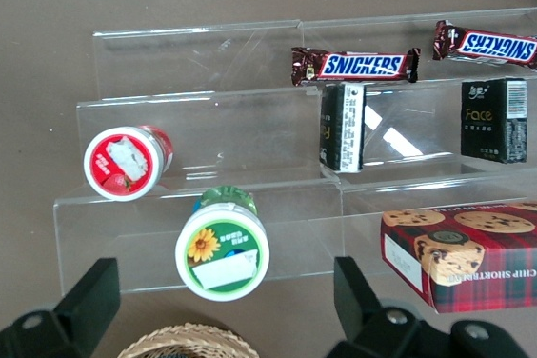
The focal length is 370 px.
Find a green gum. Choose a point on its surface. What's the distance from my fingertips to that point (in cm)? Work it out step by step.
Where the fingertips would meet: pixel (228, 261), depth ~ 15.5 cm
Green gum: pixel (223, 248), depth ~ 21.2 cm
Ahead = object depth - fingertip depth = 21.2 - 15.5 = 5.7 cm
Right of the fingertips ~ -0.6 cm
Down from the fingertips ~ 1.3 cm
Straight-line distance = sqrt(ahead**2 + right**2 + down**2) = sqrt(5.7**2 + (-0.6)**2 + 1.3**2) = 5.9 cm
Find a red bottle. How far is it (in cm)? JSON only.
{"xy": [126, 163], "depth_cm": 26.7}
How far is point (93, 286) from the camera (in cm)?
11.7
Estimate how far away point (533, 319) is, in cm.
48.0
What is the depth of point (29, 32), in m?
0.423
